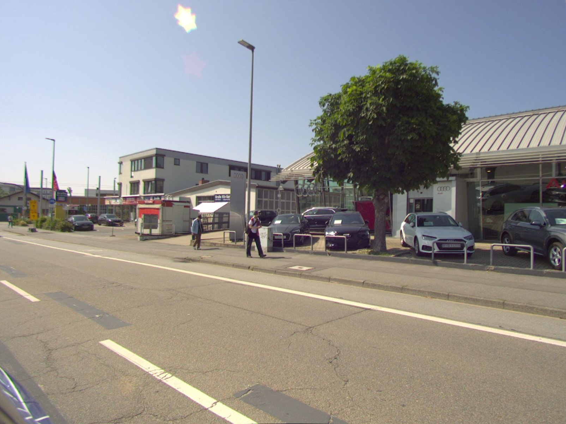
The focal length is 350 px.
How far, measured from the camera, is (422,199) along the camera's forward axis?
71.8 ft

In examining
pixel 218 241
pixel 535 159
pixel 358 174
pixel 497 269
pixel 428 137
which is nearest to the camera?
pixel 497 269

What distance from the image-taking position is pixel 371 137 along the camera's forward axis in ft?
36.2

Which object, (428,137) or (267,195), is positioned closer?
(428,137)

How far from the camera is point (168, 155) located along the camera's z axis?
172 ft

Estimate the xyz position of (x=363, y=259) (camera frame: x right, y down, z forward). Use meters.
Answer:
(2.76, 1.56, 11.93)

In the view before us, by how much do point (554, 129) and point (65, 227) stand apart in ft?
128

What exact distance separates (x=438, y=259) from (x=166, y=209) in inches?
841

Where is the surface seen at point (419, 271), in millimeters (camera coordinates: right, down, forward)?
(3728, 1591, 9544)

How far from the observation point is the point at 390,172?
38.6 feet

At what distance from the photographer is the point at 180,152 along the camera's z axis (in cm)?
5380

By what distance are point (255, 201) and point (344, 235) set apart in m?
23.0

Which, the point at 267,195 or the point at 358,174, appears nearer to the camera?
the point at 358,174

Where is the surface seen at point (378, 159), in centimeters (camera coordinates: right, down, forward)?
(321, -172, 1170)

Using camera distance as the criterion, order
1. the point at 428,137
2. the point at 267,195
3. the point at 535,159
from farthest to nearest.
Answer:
the point at 267,195 → the point at 535,159 → the point at 428,137

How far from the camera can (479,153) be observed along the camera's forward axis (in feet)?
55.5

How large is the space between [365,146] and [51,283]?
380 inches

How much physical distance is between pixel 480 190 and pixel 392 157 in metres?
8.48

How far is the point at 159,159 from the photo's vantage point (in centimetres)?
5546

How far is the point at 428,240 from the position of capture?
11.3 m

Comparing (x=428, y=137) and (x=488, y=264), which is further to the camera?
(x=428, y=137)

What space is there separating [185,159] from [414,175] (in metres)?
47.2

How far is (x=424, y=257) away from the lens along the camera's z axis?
37.8ft
